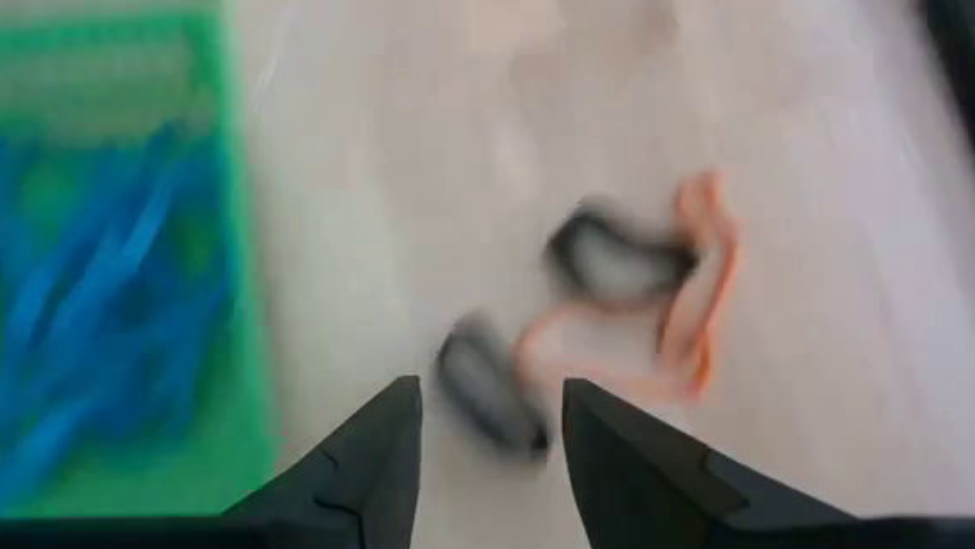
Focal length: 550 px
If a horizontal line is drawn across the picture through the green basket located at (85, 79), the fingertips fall below it.
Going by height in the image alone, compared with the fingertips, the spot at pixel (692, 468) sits lower.
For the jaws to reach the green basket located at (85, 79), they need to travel 126 mm to the left, 63 mm up and 97 mm forward.
